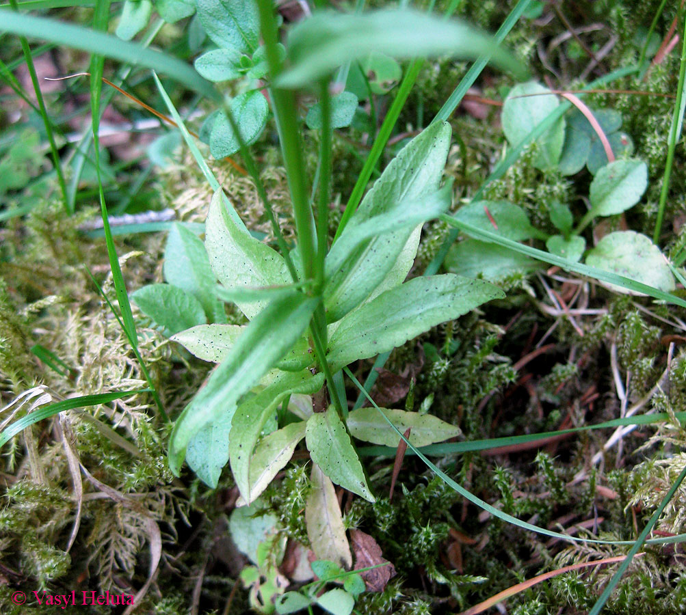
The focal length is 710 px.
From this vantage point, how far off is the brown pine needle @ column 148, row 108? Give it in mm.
Somewhere near 163 millimeters.
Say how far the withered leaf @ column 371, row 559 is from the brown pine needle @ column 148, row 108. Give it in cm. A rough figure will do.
I'd say 11 centimeters.
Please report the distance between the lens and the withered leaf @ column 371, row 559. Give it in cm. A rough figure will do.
The withered leaf @ column 371, row 559 sits about 15 centimeters away.
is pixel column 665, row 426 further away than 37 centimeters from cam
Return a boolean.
false
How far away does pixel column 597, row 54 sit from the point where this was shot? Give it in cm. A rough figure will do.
Roughly 21 centimeters from the viewpoint.
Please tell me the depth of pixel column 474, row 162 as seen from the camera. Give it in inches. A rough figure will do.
Maybe 8 inches.
